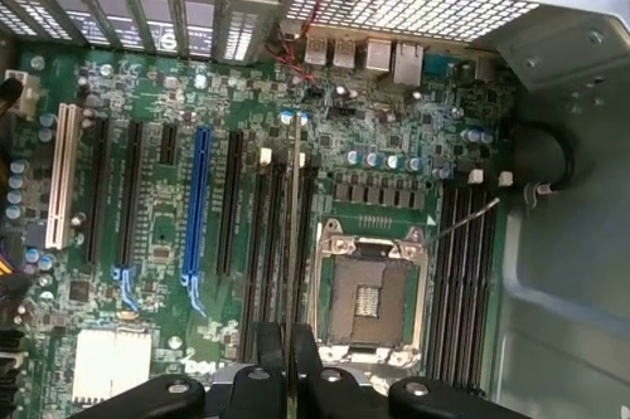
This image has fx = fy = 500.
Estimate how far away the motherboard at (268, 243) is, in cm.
30.7
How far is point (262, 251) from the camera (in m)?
0.316
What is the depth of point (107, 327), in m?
0.308
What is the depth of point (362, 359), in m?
0.319
